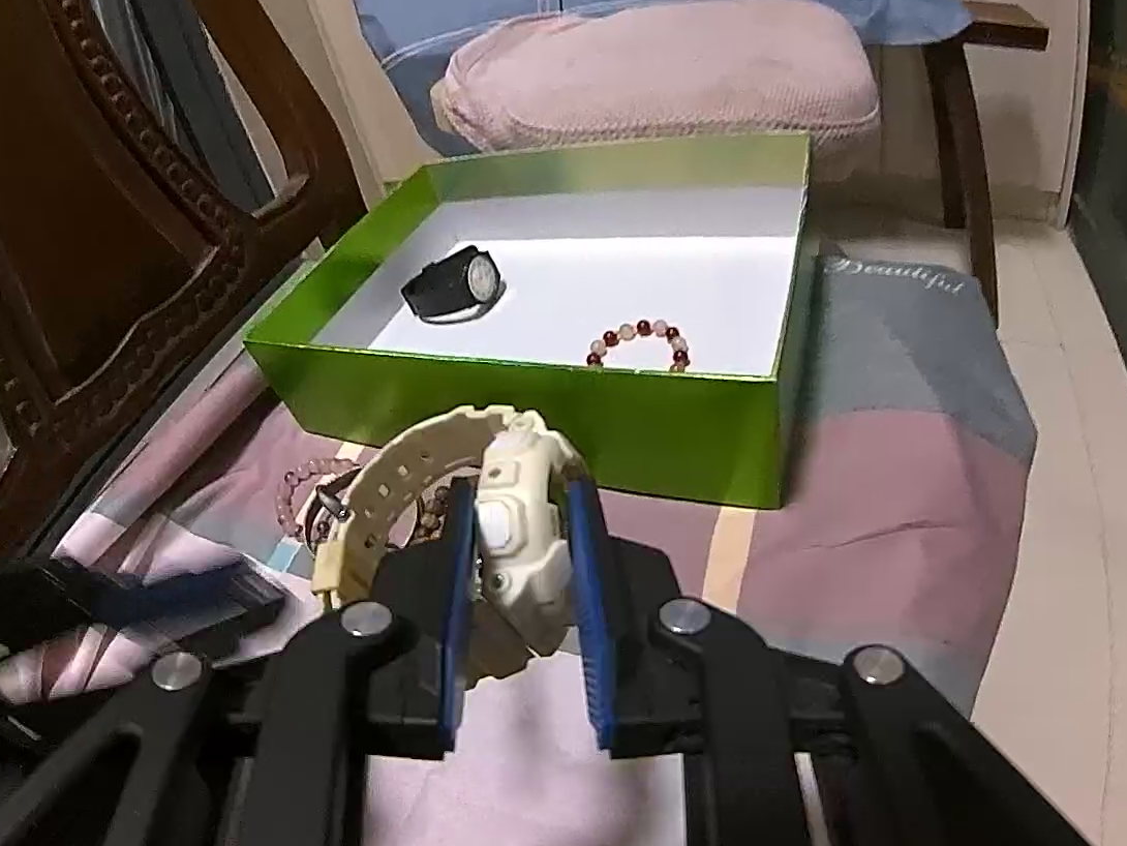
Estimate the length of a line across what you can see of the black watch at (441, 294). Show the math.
Physical size ≈ 6.2 cm
Opposite edges: (411, 310), (497, 268)
Size in pixels = √((497 - 411)² + (310 - 268)²) = 96 px
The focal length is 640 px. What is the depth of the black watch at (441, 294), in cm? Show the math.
Distance = focal length · physical size / size in pixels = 640 · 6.2 / 96 = 41.3 cm
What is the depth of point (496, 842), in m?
0.16
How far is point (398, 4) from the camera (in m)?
0.97
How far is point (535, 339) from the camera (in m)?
0.37
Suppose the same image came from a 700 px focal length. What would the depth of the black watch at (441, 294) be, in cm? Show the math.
Distance = focal length · physical size / size in pixels = 700 · 6.2 / 96 = 45.2 cm
